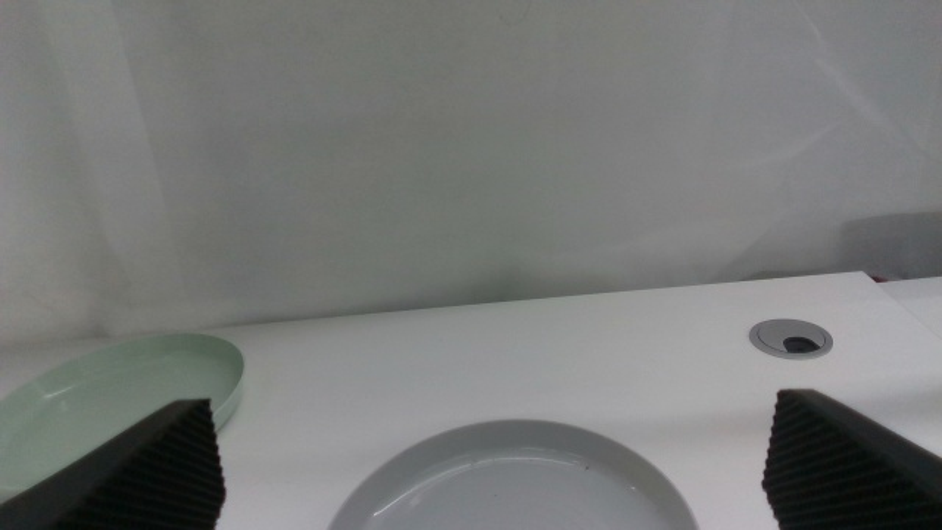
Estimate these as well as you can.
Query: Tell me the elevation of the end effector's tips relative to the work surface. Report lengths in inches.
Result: Roughly 7.3 in
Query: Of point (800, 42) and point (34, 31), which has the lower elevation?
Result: Point (800, 42)
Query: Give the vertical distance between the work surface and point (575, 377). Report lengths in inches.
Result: Roughly 0.0 in
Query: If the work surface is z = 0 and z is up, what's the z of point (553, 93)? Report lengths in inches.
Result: Roughly 7.1 in
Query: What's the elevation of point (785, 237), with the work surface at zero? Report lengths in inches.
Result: Roughly 0.9 in
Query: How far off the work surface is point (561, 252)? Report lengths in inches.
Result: Roughly 1.4 in
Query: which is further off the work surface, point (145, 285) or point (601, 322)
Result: Point (145, 285)
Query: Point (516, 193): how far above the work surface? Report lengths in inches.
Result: Roughly 3.8 in
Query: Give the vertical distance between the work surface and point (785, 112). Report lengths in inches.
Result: Roughly 5.6 in
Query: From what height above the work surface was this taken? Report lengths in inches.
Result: Roughly 10.3 in
